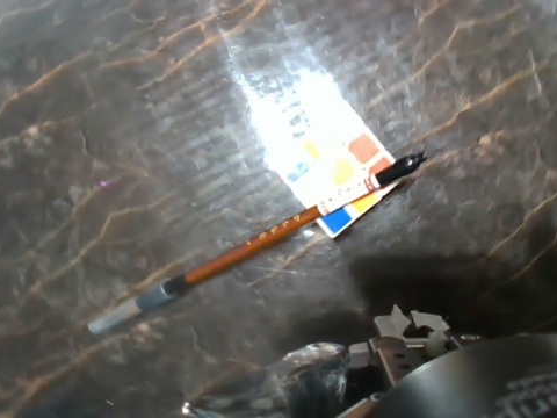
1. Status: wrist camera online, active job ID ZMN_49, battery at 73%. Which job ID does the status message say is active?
ZMN_49
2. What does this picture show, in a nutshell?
It shows a slender brown pen-like object lying across a colourful card on a dark veined surface, with part of a robot gripper at the edge.
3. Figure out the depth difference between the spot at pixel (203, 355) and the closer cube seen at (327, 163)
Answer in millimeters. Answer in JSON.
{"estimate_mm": 66}
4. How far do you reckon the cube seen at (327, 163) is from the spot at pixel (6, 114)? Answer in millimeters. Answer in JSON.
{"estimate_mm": 222}
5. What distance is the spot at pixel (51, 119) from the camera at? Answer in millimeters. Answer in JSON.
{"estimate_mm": 360}
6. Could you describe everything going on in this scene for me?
A long, thin pen or brush with an orange-brown body, a black end and a grey end lies diagonally across a dark, marble-like surface with tan veins. It rests over a small white card printed with colourful patches, and bright light glares off the card and the surface around it. Part of a metallic gripper or robot mechanism shows at the bottom right.
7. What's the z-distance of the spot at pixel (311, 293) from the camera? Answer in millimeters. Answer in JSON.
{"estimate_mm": 349}
